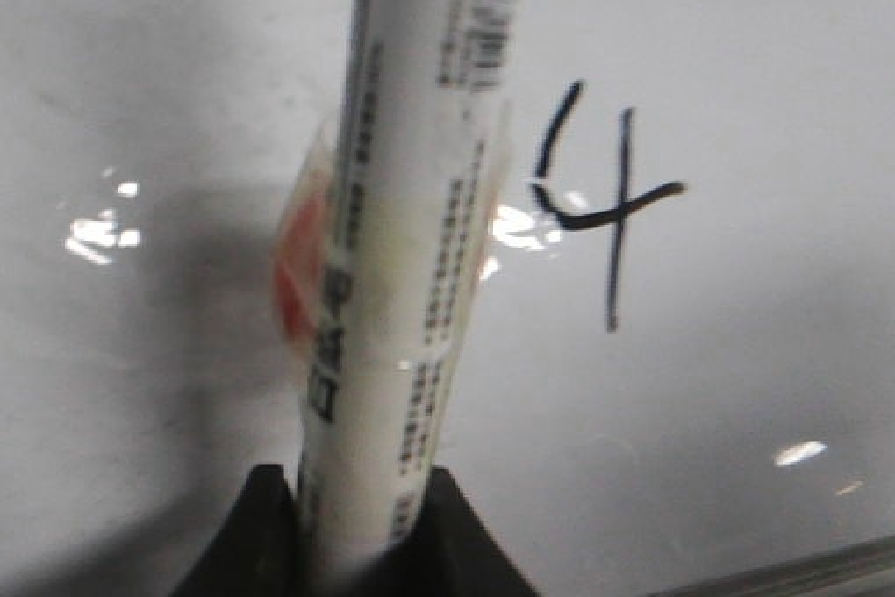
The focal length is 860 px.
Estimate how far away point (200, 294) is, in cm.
13.0
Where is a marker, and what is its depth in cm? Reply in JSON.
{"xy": [418, 153], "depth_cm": 8.5}
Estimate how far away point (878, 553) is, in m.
0.237
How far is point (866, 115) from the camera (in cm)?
19.6
